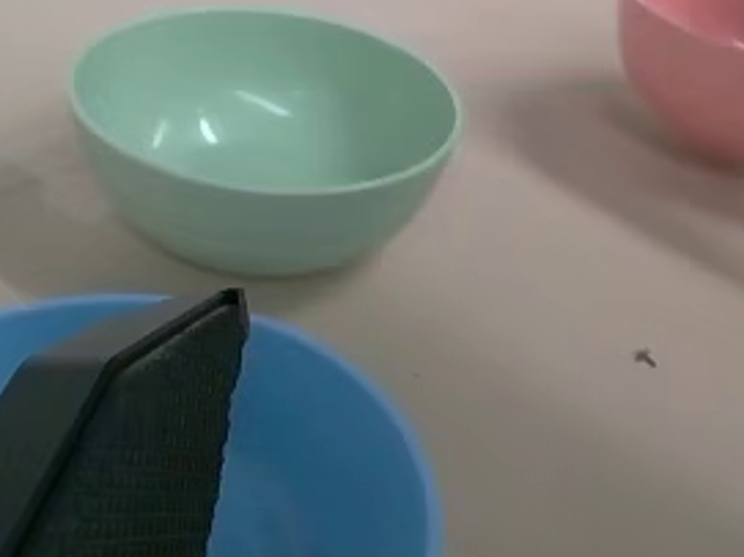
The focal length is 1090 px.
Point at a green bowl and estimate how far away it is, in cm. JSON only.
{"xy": [267, 141], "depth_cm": 41.4}
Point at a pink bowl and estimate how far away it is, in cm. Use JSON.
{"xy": [728, 56], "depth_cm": 44.2}
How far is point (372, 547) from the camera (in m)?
0.232
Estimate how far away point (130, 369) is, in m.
0.077
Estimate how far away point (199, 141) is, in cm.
40.5
